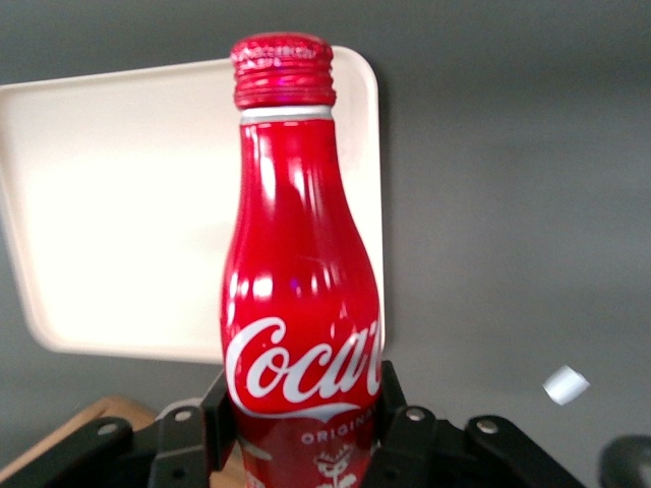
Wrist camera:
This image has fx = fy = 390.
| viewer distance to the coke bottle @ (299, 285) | 9.9 cm |
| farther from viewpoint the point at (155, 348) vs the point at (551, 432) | the point at (155, 348) |
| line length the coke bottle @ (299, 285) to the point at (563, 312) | 28.9 cm |
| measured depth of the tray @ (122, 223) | 37.3 cm |
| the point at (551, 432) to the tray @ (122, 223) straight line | 43.1 cm |
